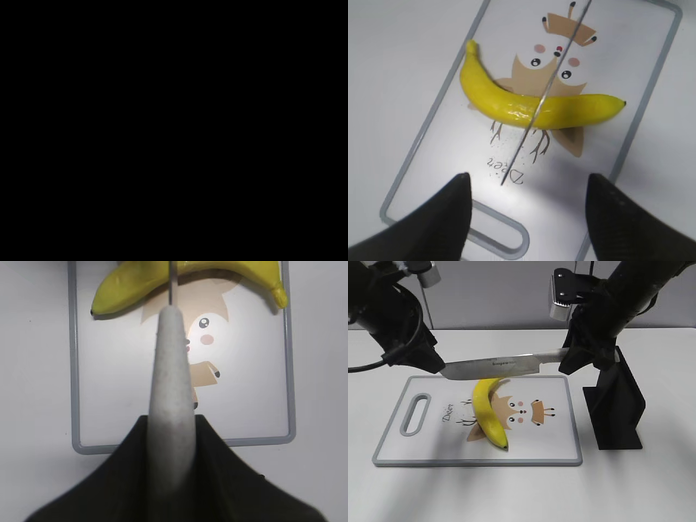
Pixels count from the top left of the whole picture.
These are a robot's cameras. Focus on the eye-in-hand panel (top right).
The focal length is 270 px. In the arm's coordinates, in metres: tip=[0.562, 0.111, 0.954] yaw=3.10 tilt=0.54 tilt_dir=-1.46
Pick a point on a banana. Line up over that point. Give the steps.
Banana: at (511, 106)
Going straight down, the gripper lands at: (539, 180)
Gap right in the picture ≈ -0.028 m
Gap up in the picture ≈ 0.075 m
Picture right, in the arm's axes = (cos(yaw), sin(yaw)) = (cos(3.10), sin(3.10)) = (-0.999, 0.042)
Picture up, in the arm's axes = (-sin(yaw), cos(yaw)) = (-0.042, -0.999)
Move = gap right · picture right + gap up · picture up = -0.028 · (-0.999, 0.042) + 0.075 · (-0.042, -0.999) = (0.025, -0.076) m
Target = tip + move = (0.562, 0.111) + (0.025, -0.076) = (0.587, 0.035) m
Length of the move = √(0.025² + (-0.076)²) = 0.080 m
Lined up to begin with (within 0.02 m)? 0.080 ≥ 0.02, so no
